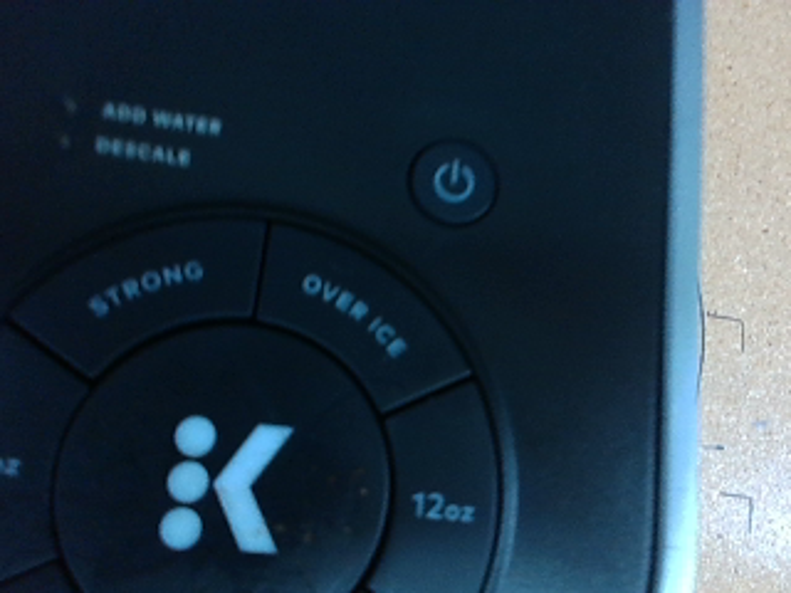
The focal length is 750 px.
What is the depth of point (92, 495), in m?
0.09
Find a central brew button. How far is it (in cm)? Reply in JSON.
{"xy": [228, 483], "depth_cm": 9.0}
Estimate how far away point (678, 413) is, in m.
0.10
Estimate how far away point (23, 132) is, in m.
0.10
